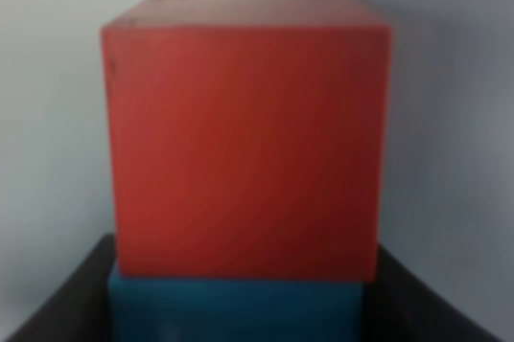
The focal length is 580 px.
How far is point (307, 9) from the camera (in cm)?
10.8
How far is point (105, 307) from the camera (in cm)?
11.2
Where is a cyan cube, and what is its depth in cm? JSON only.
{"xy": [236, 309], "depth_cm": 10.8}
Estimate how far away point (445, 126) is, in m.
0.131
